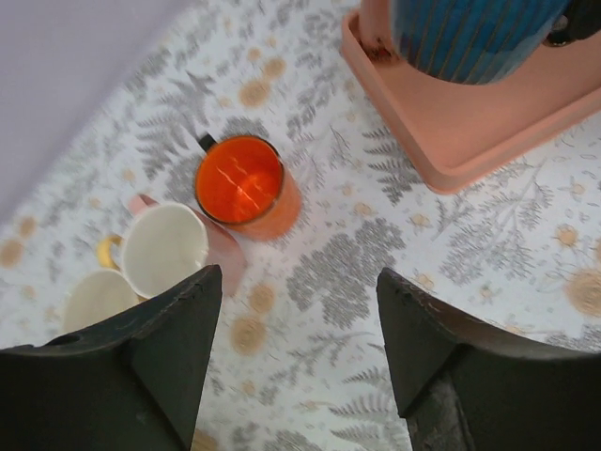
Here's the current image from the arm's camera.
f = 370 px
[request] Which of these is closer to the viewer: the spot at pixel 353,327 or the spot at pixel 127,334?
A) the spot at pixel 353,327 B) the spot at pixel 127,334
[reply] B
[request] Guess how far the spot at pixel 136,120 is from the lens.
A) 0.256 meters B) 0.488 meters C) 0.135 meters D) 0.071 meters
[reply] B
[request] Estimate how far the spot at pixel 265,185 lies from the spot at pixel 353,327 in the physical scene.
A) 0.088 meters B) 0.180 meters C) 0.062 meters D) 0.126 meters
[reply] B
